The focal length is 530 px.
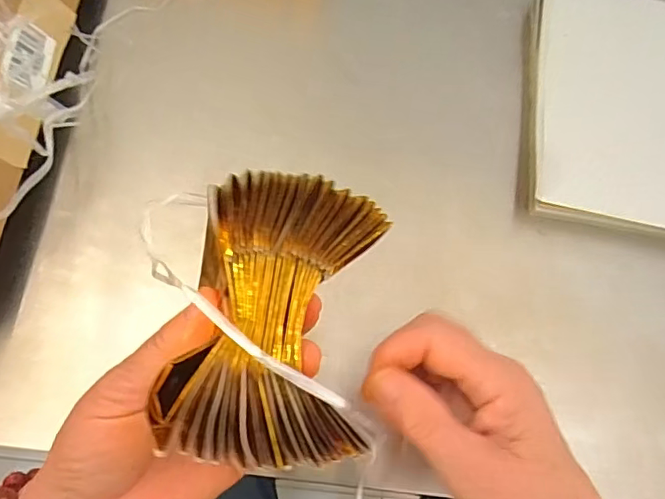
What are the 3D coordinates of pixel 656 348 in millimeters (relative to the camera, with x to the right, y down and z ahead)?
(214, 65, 350)

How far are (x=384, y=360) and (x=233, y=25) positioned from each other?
31.9 cm

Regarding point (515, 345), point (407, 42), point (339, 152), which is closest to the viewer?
point (515, 345)

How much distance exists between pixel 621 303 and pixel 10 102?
40.4 centimetres

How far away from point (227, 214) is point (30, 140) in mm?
227

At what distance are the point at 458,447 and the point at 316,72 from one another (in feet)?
1.003

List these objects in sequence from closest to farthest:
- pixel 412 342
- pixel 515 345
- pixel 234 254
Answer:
pixel 234 254 < pixel 412 342 < pixel 515 345

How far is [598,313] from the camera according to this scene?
35.6 centimetres

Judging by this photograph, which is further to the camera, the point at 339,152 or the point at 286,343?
the point at 339,152

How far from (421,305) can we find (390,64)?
0.204 meters

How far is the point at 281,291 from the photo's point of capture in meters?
0.212

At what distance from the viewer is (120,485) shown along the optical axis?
0.230m

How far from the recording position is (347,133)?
397 mm

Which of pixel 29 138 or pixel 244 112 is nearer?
pixel 29 138

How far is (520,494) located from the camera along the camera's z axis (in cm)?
21.7

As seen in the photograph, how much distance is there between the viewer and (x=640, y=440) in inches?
12.92

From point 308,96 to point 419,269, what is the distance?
0.162 meters

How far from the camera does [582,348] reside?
34.9 centimetres

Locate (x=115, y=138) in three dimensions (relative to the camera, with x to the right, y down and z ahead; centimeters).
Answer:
(-16.3, -8.3, 39.8)

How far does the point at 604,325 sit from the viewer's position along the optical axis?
0.353m

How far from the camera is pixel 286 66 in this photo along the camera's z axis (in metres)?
0.420

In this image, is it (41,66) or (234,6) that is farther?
(234,6)

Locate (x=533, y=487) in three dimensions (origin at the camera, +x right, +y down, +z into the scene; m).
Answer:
(0.083, 0.098, 0.218)
